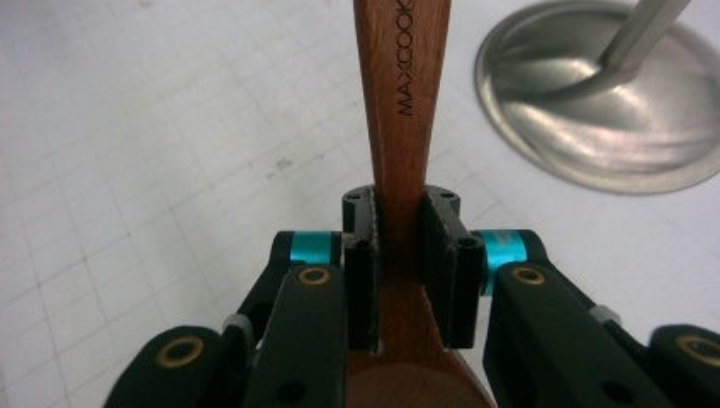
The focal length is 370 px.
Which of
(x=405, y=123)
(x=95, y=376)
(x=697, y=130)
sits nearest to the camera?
(x=405, y=123)

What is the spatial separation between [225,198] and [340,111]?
83 millimetres

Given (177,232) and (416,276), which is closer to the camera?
(416,276)

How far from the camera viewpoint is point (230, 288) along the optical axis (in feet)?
0.58

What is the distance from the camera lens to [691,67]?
20.3 centimetres

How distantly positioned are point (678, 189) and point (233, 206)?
0.23 meters

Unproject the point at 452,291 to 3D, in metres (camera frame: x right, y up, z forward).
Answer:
(0.018, -0.017, 0.073)

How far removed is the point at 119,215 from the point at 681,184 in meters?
0.29

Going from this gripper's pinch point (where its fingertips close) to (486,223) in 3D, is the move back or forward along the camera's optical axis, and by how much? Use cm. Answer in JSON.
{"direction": "forward", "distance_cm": 7.0}

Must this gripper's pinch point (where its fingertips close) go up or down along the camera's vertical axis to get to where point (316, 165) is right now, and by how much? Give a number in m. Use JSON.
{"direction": "up", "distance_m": 0.027}

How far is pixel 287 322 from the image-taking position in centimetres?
5.6

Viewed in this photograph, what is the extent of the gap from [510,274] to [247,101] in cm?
20.3

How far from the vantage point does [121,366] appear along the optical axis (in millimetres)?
164

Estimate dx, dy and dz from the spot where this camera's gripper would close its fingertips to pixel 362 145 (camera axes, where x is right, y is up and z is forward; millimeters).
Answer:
(-7, 39, 95)

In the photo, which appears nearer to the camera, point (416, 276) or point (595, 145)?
point (416, 276)

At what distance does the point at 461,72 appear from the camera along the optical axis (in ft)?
0.75

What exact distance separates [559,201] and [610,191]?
0.03 m

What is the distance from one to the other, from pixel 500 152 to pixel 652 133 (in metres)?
0.07

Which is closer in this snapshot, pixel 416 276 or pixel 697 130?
pixel 416 276

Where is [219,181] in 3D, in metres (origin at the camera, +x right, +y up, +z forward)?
(-0.077, 0.012, 0.203)

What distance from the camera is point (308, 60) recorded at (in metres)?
0.24

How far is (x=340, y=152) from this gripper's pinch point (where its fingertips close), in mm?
102

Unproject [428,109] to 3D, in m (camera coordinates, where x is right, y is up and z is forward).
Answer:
(0.015, 0.021, 0.081)

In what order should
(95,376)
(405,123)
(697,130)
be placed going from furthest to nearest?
(697,130) → (95,376) → (405,123)

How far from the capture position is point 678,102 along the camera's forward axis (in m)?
0.19

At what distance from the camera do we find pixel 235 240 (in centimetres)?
18.7

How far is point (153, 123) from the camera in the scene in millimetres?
225
